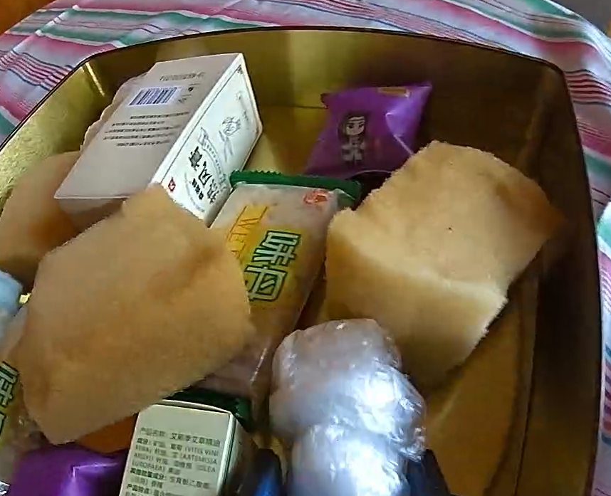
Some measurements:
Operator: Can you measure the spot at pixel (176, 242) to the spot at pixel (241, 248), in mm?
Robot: It's about 44 mm.
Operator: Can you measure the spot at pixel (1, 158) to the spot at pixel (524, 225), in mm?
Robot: It's about 254 mm.
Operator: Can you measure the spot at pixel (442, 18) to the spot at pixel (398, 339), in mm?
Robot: It's about 287 mm.
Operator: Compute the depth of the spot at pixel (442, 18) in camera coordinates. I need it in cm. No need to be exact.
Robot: Around 30 cm.
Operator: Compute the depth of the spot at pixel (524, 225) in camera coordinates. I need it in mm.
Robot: Looks like 128 mm.
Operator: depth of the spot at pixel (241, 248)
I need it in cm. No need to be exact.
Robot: I'd say 16 cm.
